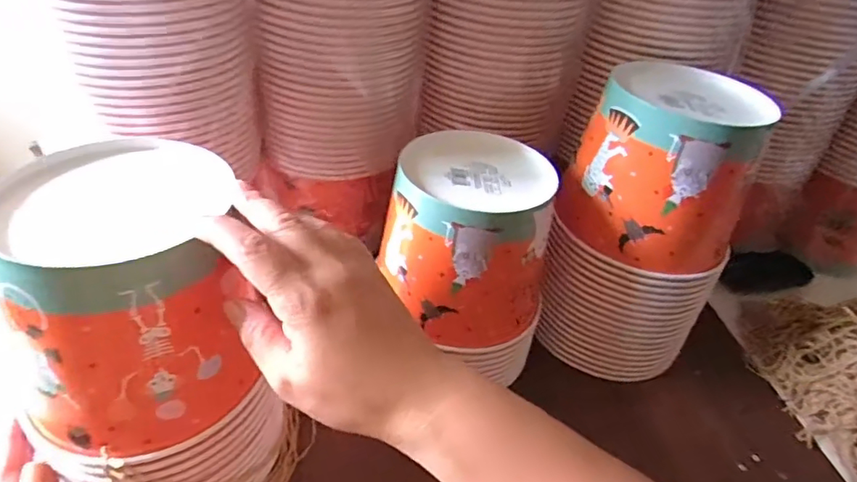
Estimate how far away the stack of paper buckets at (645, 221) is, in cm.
49.1
